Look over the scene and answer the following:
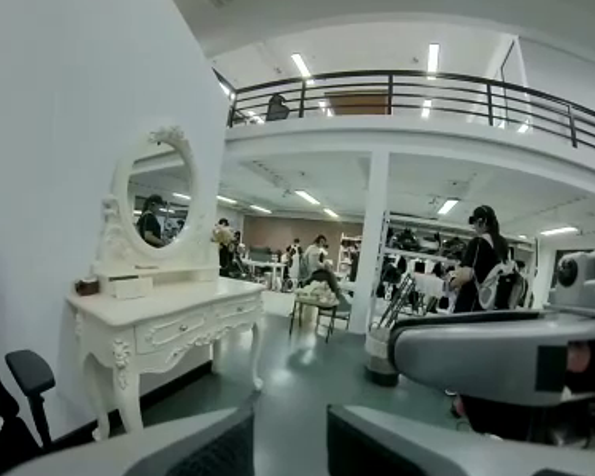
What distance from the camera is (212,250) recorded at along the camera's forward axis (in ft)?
5.051

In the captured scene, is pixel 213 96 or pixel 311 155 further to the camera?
pixel 311 155

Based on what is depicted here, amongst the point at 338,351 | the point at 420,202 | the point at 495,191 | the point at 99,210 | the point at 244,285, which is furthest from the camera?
the point at 420,202

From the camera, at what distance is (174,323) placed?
79.0 cm

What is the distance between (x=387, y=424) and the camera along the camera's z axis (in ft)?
0.236

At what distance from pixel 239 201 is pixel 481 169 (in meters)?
4.478

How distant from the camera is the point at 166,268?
113.2 centimetres

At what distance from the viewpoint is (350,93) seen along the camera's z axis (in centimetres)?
336.2

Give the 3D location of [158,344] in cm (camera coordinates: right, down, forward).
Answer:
(-50.1, 36.1, 71.7)

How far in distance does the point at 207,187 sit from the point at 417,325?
161.0cm

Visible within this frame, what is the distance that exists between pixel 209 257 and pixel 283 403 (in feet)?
3.621

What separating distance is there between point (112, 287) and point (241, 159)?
3.415 metres

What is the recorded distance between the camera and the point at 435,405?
138.1 cm

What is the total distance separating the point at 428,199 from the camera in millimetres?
4533

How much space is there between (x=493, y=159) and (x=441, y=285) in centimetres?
179.9

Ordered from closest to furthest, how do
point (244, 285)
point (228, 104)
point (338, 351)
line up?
point (244, 285)
point (228, 104)
point (338, 351)

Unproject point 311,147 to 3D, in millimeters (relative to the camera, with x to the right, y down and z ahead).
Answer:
(185, -1253, 3322)

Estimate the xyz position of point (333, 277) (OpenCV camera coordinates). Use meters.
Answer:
(0.435, 0.472, 2.850)

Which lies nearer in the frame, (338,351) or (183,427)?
(183,427)

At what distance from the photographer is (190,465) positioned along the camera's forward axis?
0.165 feet

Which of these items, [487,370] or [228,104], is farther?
[228,104]

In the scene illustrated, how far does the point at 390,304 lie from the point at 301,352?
1.130 metres

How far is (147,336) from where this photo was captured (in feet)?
2.237
